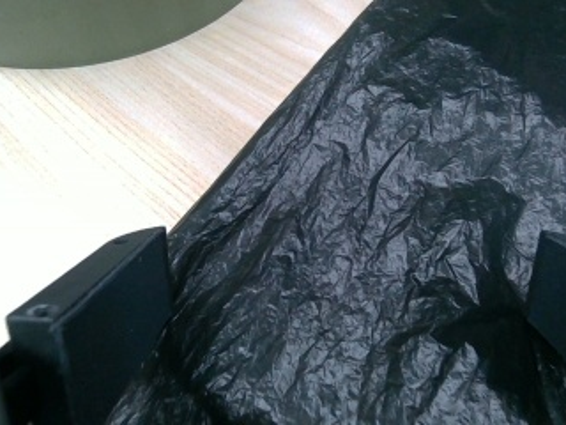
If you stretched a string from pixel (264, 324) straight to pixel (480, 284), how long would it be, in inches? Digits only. 2.2
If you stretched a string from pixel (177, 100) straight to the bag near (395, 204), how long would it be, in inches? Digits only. 3.2
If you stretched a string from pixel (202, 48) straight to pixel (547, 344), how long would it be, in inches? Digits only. 5.5
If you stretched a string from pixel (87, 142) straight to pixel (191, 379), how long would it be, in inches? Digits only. 3.4
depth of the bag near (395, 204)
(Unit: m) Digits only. 0.107
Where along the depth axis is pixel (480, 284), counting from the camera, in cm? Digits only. 9.5
